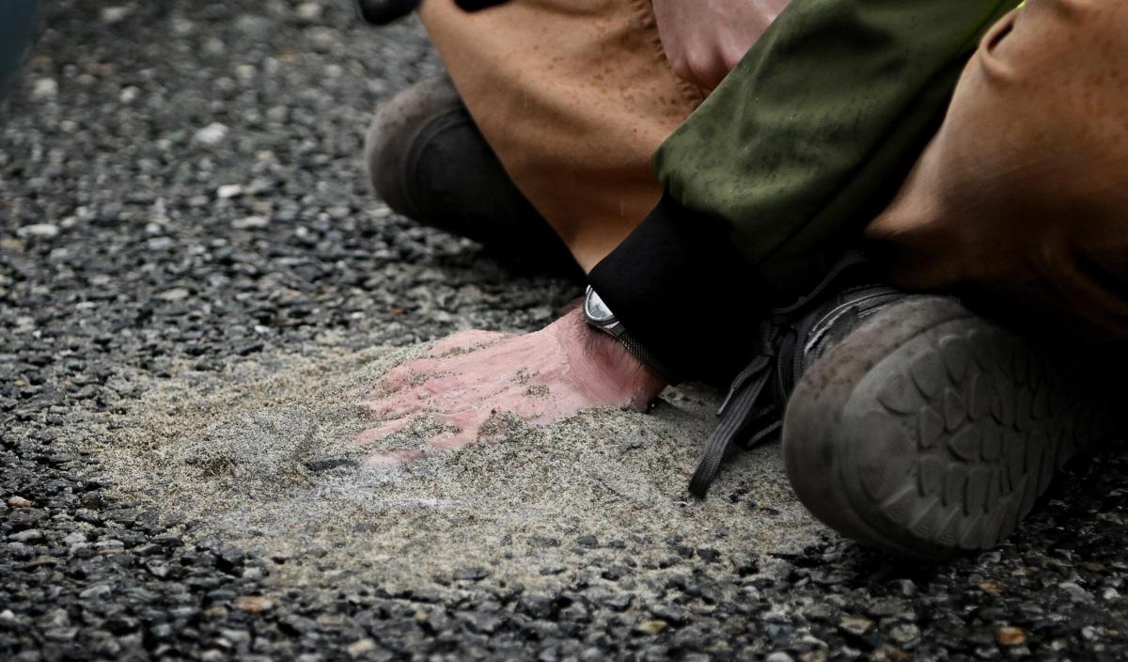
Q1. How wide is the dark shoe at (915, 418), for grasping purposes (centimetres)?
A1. 11.5 cm

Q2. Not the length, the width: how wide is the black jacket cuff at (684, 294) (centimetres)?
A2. 8.7 cm

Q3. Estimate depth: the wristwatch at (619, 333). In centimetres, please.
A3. 103.5 cm

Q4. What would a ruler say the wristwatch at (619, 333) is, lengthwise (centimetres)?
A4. 6.6 cm

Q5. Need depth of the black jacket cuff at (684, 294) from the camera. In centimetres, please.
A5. 99.5 cm

